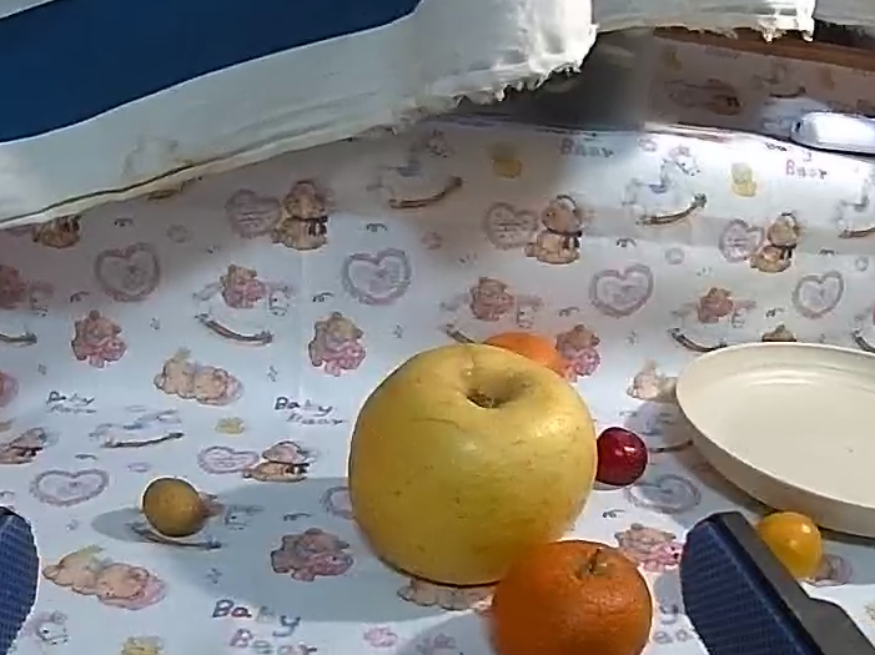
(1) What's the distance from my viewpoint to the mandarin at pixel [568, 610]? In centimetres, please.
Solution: 19.7
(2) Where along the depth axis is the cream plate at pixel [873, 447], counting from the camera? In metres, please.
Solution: 0.322
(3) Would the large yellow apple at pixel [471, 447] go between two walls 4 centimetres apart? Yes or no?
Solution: No
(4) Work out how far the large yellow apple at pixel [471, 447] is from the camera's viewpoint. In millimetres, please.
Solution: 238
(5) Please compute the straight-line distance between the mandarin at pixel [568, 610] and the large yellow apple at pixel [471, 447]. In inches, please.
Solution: 2.5
